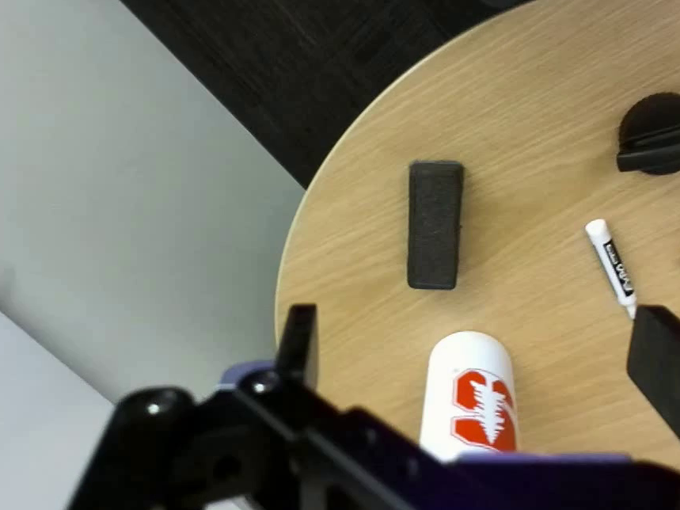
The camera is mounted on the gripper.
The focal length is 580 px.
- distance camera the spot at (184,251)
(A) 1564mm
(B) 867mm
(C) 2822mm
- (B)
- distance from camera to the spot at (619,233)?
(A) 300mm
(B) 544mm
(C) 987mm
(D) 1790mm
- (B)
- Give me the depth of the spot at (267,196).
(A) 1163mm
(B) 566mm
- (A)
- i need the depth for the spot at (330,361)
(A) 2091mm
(B) 380mm
(C) 671mm
(D) 1184mm
- (C)
- Is the spot at (283,220) at less than 2000mm from the camera?
(A) No
(B) Yes
- (B)
- Distance of the spot at (619,233) relative to the spot at (267,196)?
(A) 374mm
(B) 748mm
- (B)
- What's the difference between how far the spot at (48,61) is and how far the spot at (670,406) is from the camera?
(A) 549mm
(B) 1089mm
(C) 774mm
- (C)
